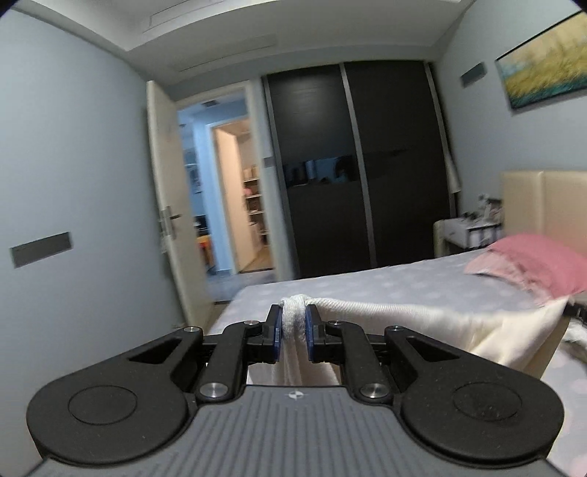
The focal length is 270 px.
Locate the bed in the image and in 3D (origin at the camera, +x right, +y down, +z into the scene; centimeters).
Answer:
[367,286], at (38.3, 22.5, 141.0)

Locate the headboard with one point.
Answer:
(543, 201)

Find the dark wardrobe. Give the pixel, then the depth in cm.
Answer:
[349,165], 242.4 cm

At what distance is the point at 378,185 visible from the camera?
2.420 meters

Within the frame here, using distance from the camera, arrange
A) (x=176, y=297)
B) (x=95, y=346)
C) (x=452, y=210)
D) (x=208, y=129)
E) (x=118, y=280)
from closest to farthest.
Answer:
(x=95, y=346) < (x=118, y=280) < (x=176, y=297) < (x=452, y=210) < (x=208, y=129)

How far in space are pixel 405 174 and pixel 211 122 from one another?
263.5 cm

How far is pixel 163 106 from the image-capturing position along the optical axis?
1955 millimetres

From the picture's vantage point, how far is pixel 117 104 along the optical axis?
149.8cm

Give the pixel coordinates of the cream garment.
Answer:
(422, 319)

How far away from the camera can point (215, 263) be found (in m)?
3.822

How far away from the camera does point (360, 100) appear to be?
7.578 ft

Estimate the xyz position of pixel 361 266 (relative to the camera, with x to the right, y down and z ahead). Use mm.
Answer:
(633, 208, 2552)

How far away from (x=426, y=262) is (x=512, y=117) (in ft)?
4.133

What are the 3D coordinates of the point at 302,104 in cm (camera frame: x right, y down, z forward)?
(6.6, -132.1, 236.6)

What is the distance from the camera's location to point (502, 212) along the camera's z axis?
164.4 cm

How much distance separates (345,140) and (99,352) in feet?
8.342

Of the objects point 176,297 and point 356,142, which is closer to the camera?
point 176,297

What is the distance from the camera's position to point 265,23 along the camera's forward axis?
5.615 ft

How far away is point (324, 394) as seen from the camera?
0.196 ft

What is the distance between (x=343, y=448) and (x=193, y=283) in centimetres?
233.4

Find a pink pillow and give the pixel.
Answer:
(532,260)

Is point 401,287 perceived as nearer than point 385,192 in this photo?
Yes
